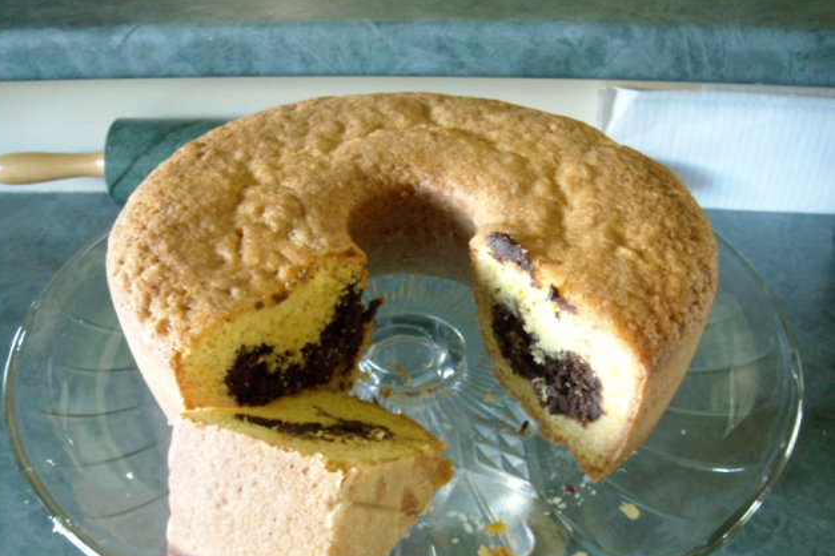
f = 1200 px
The camera is separated from the clear glass platter by 20.0 inches.
The camera is separated from point (805, 11) by 24.0 inches.
The camera is separated from point (308, 522) by 16.3 inches.
The camera is separated from the cut slice of cake by 16.4 inches.
The camera is separated from point (746, 60) by 23.9 inches.
The camera is separated from point (428, 256) by 22.4 inches.
